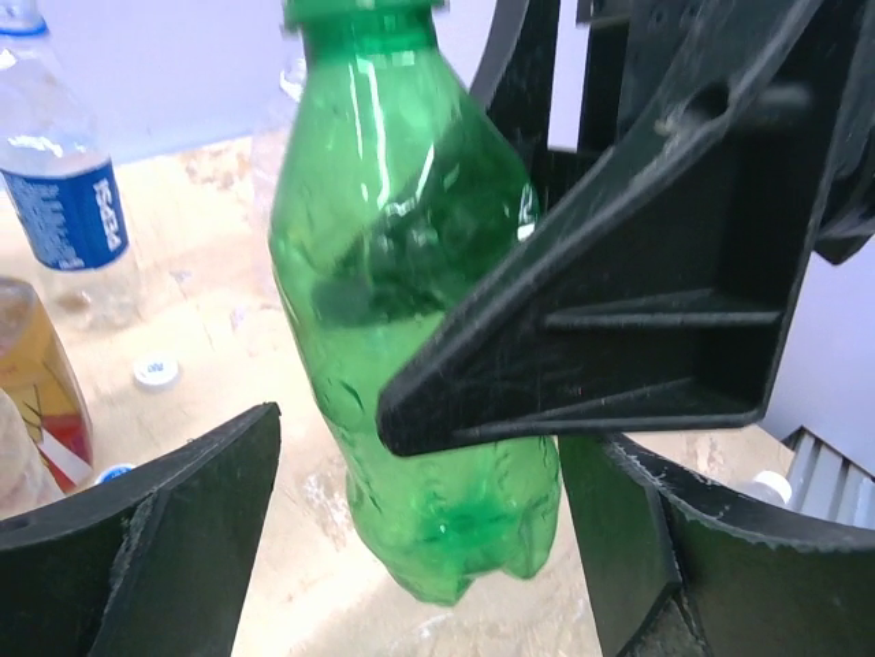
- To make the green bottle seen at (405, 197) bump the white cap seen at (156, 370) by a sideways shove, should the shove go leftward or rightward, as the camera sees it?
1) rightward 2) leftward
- 2
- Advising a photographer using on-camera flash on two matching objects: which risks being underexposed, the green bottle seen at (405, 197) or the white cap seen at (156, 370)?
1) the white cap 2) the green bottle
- 1
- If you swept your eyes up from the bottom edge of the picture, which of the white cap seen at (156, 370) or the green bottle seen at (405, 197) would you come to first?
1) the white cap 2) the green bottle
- 1
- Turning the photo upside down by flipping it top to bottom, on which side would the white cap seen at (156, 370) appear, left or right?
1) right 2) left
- 2
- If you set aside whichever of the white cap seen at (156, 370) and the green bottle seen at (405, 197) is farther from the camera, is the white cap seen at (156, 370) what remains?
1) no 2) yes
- 1
